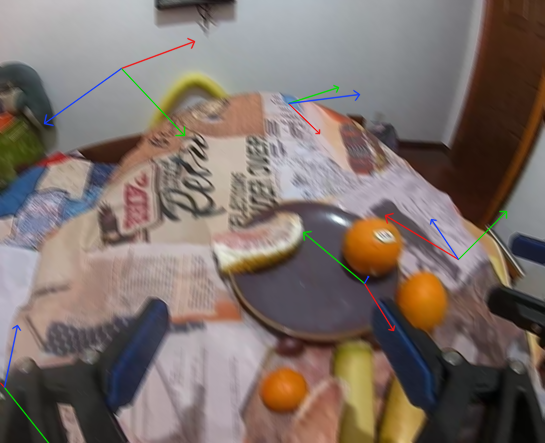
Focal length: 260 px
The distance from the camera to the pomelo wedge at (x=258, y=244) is 27.8 centimeters.
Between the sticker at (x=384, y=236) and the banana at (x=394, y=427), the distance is 18.4 centimeters.
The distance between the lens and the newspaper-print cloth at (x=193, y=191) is 41.9 centimeters.
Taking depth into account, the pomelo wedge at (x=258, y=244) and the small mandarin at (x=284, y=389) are 15.2 centimeters apart.
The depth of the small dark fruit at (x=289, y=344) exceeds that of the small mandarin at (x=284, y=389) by 4.5 centimeters.
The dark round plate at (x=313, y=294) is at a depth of 26.7 centimeters.
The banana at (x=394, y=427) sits 13.7 centimeters from the camera.
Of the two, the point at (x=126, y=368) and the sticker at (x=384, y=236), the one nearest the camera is the point at (x=126, y=368).
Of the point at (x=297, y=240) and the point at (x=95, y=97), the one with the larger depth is the point at (x=95, y=97).
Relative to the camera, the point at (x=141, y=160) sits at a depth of 55.4 centimeters.
